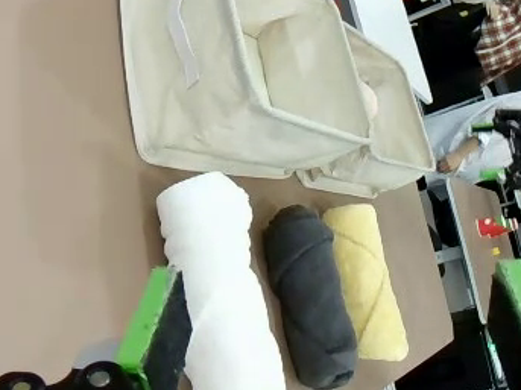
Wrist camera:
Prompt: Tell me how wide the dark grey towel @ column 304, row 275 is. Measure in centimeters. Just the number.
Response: 6.8

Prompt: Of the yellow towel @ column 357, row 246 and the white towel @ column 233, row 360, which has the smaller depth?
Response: white towel

